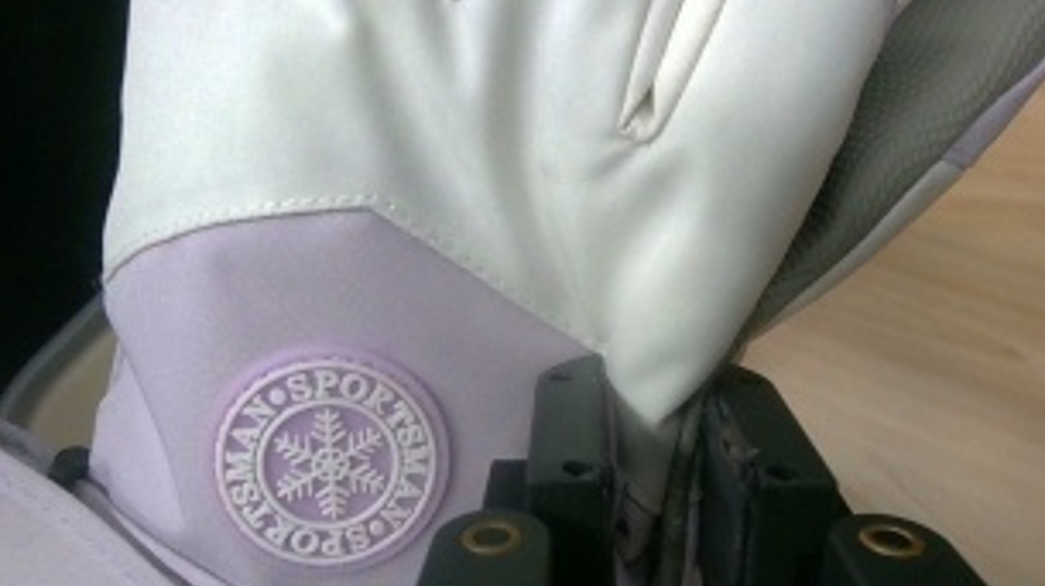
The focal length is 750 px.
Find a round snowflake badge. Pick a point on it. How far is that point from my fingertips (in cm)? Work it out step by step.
Where the fingertips would meet: at (632, 447), depth: about 11.2 cm
Round snowflake badge: at (330, 436), depth: about 9.3 cm
Forward = object depth - fingertip depth = 9.3 - 11.2 = -1.9 cm
Right of the fingertips: about -3.9 cm
Down from the fingertips: about -0.3 cm
Total distance = sqrt(forward^2 + right^2 + down^2) = sqrt((-1.9)^2 + (-3.9)^2 + (-0.3)^2) = 4.3 cm
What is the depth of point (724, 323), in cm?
9.5
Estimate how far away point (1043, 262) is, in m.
0.272
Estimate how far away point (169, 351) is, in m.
0.092
